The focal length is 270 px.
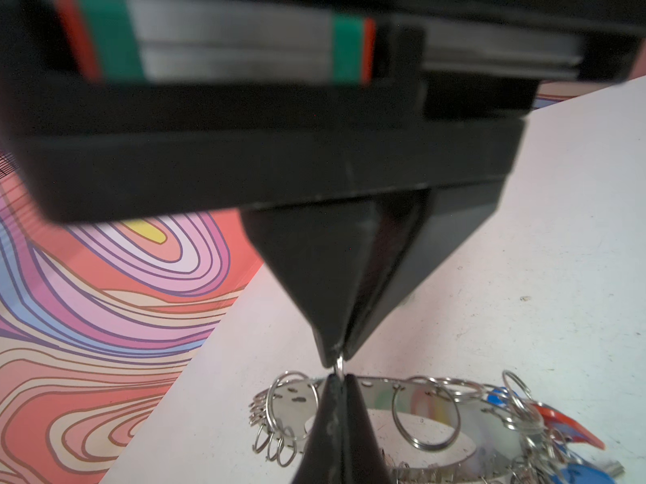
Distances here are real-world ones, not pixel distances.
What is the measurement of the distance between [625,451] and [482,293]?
132 mm

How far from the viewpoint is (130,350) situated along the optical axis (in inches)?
21.13

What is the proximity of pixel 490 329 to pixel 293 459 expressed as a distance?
0.221 metres

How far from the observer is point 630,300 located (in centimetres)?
18.5

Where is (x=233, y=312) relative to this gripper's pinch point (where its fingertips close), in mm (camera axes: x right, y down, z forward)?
(-187, 87, 477)

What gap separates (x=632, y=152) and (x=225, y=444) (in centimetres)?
54.3

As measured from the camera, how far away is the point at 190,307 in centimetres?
59.6

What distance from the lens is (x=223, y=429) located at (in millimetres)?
364

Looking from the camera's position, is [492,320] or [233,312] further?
[233,312]

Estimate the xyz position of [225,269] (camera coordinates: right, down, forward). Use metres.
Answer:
(-0.219, 0.058, 0.639)

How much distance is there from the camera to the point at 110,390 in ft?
1.698

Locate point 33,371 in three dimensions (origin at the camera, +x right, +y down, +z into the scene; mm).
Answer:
(-456, 192, 463)

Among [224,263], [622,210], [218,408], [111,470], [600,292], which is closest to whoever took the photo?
[600,292]

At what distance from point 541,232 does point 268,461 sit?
13.99 inches

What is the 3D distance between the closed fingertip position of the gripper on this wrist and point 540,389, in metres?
0.181

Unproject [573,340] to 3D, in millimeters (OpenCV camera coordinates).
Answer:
(187, 69, 191)

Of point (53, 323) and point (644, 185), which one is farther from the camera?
point (53, 323)

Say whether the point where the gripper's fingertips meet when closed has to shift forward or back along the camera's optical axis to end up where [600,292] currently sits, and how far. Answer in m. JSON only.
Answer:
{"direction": "forward", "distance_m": 0.103}

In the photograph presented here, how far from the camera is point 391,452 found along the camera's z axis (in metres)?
0.221

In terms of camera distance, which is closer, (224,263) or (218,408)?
(218,408)

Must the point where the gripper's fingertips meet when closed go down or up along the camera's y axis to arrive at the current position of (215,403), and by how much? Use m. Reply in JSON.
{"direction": "down", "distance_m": 0.173}

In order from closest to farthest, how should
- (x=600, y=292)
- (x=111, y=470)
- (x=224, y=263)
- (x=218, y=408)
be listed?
(x=600, y=292) → (x=218, y=408) → (x=111, y=470) → (x=224, y=263)

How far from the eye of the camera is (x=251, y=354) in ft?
1.430

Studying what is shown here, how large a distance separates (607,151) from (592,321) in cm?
19.9

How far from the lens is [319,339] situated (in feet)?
0.263

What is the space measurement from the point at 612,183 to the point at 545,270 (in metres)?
0.112

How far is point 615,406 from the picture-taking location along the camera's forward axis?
0.158m
